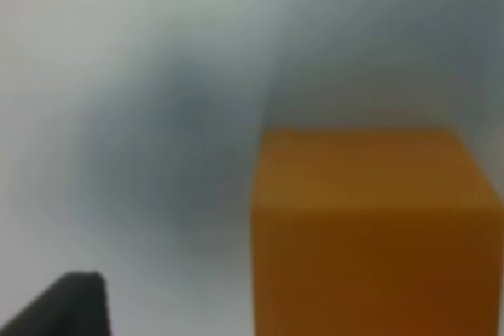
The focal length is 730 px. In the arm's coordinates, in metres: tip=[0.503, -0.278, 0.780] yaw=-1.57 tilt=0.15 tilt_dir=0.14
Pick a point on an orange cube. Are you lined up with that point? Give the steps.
Orange cube: at (381, 225)
Spot straight below the gripper: (319, 305)
Gap right in the picture ≈ 0.009 m
Gap up in the picture ≈ 0.017 m
Picture right, in the arm's axes = (cos(yaw), sin(yaw)) = (cos(-1.57), sin(-1.57)) = (0.001, -1.000)
Picture up, in the arm's axes = (-sin(yaw), cos(yaw)) = (1.000, 0.001)
Move = gap right * picture right + gap up * picture up = 0.009 * (0.001, -1.000) + 0.017 * (1.000, 0.001) = (0.017, -0.009) m
New position = tip + move = (0.503, -0.278) + (0.017, -0.009) = (0.520, -0.287) m
Length of the move = sqrt(0.017^2 + (-0.009)^2) = 0.019 m
Lined up (within 0.02 m)? 0.019 < 0.02, so yes
